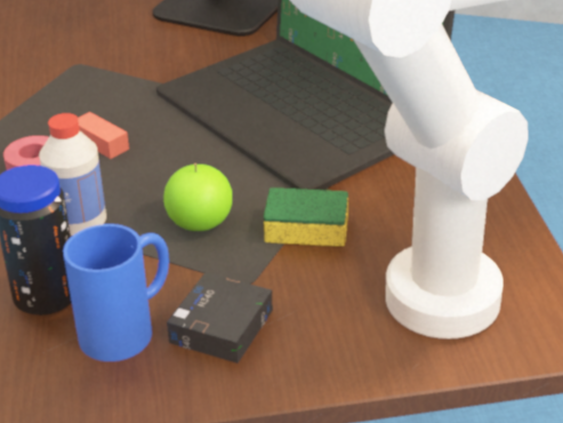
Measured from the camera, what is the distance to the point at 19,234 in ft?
3.31

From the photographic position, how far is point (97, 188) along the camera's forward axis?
1.16m

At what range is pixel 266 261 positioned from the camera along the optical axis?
1.13 meters

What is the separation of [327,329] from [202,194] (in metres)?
0.20

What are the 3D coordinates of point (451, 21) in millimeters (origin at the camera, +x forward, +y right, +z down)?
(1238, 196, -219)

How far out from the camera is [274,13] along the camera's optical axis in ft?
5.23

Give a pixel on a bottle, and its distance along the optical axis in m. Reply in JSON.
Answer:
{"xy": [75, 172], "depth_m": 1.128}

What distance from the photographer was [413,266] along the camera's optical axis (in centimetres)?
103.8

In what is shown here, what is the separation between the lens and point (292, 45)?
4.860 feet

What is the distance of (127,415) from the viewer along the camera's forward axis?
966 mm

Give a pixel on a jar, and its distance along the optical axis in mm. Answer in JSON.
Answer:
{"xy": [33, 237], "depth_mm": 1011}

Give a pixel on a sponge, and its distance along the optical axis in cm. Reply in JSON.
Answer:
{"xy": [306, 216], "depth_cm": 113.5}

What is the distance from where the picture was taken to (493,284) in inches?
41.03

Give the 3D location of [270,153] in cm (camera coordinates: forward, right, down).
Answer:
(127.3, -1.3, -6.8)

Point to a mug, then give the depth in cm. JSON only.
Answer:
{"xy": [112, 290], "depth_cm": 97.2}
